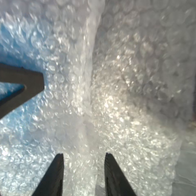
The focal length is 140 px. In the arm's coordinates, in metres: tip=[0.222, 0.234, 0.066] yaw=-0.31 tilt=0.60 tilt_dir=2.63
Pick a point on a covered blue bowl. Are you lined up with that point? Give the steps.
Covered blue bowl: pixel (5, 51)
Going straight down, the gripper lands at: (114, 122)
Error right in the image ≈ -0.060 m
Error up in the image ≈ 0.068 m
Image right, in the arm's axes = (cos(yaw), sin(yaw)) = (cos(-0.31), sin(-0.31)) = (0.952, -0.305)
Image up, in the arm's axes = (-sin(yaw), cos(yaw)) = (0.305, 0.952)
Move = error right × image right + error up × image up = -0.060 × (0.952, -0.305) + 0.068 × (0.305, 0.952) = (-0.036, 0.083) m
Goal = tip + move = (0.222, 0.234) + (-0.036, 0.083) = (0.186, 0.317) m
Distance to move = √((-0.036)² + 0.083²) = 0.090 m
Lined up (within 0.02 m)? 0.090 ≥ 0.02, so no
